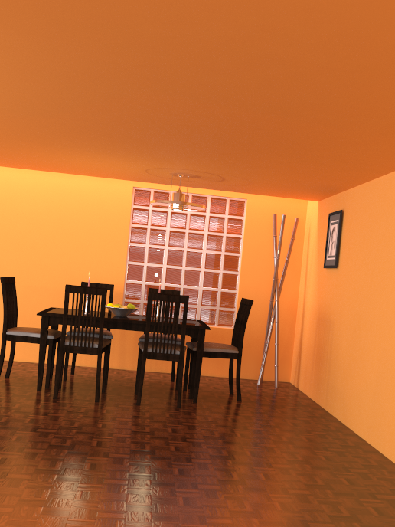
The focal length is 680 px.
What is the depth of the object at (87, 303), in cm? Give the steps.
Opposite edges: (88, 272), (85, 311)
True size ≈ 30.4 cm
Apparent size = √((88 − 85)² + (311 − 272)²) = 39 px
Distance = focal length × true size ÷ apparent size = 680 × 30.4 ÷ 39 = 530.1 cm
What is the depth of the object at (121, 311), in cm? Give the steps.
Opposite edges: (105, 306), (134, 312)
True size ≈ 22.9 cm
Apparent size = √((134 − 105)² + (312 − 306)²) = 30 px
Distance = focal length × true size ÷ apparent size = 680 × 22.9 ÷ 30 = 519.1 cm
